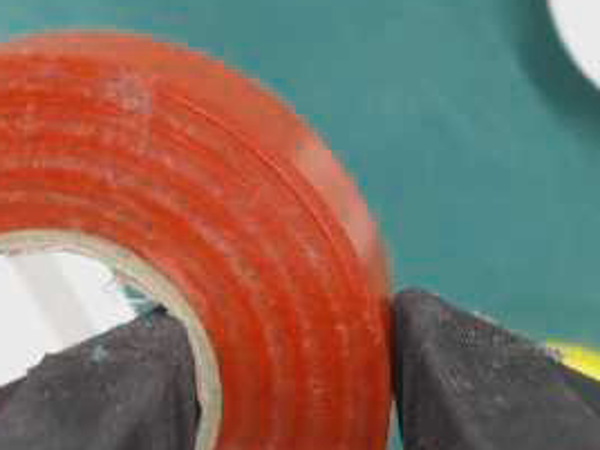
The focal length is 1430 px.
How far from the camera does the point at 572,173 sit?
1.224 ft

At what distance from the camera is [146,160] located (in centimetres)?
14.4

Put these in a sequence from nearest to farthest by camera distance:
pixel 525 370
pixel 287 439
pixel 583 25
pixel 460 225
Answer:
pixel 525 370, pixel 287 439, pixel 583 25, pixel 460 225

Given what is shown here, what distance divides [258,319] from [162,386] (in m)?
0.023

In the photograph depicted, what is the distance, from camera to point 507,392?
123 mm

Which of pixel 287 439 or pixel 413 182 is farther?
pixel 413 182

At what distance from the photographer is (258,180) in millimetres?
144

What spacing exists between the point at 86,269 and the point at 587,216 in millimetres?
131

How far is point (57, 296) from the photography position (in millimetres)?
407

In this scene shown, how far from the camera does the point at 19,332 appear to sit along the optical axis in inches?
16.16

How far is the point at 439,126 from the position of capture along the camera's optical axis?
0.379m

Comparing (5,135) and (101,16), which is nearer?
(5,135)

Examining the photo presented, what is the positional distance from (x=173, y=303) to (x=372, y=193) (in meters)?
0.238

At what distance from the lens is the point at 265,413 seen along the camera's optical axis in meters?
0.153

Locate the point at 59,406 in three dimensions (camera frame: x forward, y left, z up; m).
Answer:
(0.120, 0.020, -0.015)

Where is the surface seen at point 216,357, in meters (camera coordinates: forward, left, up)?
(0.151, 0.009, -0.014)

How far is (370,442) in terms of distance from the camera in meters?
0.154

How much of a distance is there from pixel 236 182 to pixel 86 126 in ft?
0.053

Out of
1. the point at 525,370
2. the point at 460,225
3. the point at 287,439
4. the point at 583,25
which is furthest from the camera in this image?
the point at 460,225

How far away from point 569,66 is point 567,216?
0.039m

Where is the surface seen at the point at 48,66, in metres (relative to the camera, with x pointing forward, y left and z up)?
(0.142, 0.025, 0.016)

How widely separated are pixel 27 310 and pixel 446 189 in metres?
0.125
